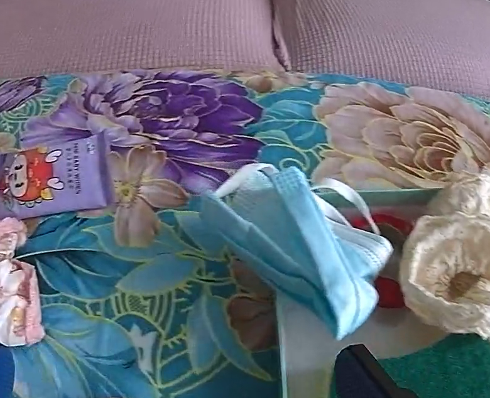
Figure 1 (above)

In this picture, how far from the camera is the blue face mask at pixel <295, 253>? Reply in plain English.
About 16.0 cm.

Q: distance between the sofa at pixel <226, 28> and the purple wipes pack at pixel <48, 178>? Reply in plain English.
roughly 30.6 cm

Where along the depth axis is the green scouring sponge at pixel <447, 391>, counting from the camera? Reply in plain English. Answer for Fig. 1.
The green scouring sponge at pixel <447, 391> sits about 14.8 cm away.

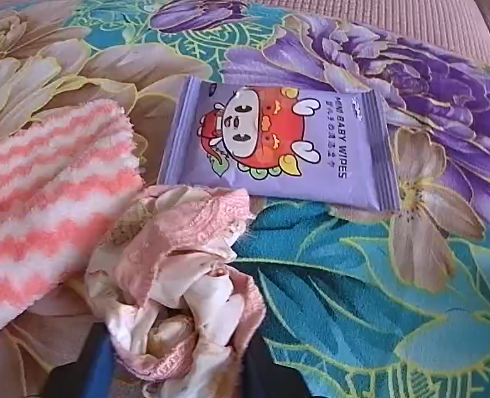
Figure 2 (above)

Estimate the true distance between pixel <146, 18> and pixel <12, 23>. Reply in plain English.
Estimated: 16.3 cm.

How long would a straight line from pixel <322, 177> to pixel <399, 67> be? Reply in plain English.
The distance is about 12.5 cm.

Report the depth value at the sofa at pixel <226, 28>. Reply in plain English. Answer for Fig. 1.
Close to 44.5 cm.

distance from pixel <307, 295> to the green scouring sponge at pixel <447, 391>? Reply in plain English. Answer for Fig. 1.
Close to 8.6 cm.

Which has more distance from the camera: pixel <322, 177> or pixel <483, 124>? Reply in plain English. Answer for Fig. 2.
Pixel <483, 124>, by depth.

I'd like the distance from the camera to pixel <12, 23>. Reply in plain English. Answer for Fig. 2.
About 31.2 cm from the camera.

